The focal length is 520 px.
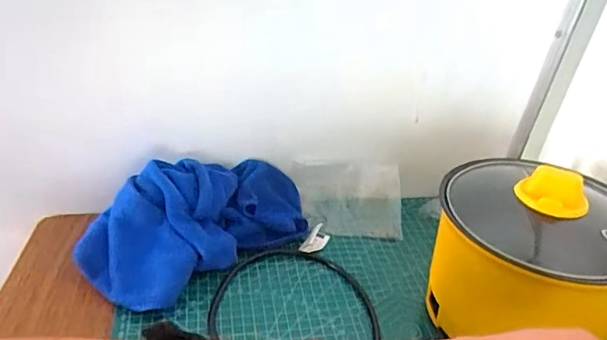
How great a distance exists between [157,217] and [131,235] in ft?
0.09

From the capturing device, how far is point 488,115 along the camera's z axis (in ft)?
1.96

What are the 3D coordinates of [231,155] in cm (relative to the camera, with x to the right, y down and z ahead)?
(-8.5, -1.7, 61.2)

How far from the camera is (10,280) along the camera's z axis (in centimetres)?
50.8

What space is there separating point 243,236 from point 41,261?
0.20 m

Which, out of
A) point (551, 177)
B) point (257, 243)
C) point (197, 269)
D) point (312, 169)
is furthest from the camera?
point (312, 169)

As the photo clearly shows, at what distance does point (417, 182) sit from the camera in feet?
2.14

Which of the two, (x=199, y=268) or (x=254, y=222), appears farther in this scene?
(x=254, y=222)

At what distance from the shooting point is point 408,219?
624mm

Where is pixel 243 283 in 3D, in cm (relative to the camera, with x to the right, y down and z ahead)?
(-5.9, 11.2, 51.0)

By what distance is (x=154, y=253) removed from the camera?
47.8cm

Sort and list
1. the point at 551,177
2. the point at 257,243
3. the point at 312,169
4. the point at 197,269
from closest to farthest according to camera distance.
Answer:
1. the point at 551,177
2. the point at 197,269
3. the point at 257,243
4. the point at 312,169

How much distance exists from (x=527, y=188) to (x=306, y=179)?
249 millimetres

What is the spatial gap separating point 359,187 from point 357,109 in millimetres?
90

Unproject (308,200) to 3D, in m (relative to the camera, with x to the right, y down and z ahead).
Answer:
(0.006, 0.035, 0.602)

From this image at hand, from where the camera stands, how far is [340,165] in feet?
1.94

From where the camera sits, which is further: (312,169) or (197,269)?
(312,169)

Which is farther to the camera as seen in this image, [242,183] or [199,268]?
[242,183]

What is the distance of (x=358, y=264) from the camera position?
1.804 feet

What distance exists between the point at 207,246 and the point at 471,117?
13.05 inches

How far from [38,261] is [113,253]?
0.347 feet

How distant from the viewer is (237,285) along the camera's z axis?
507 mm

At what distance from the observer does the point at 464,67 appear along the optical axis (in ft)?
1.85
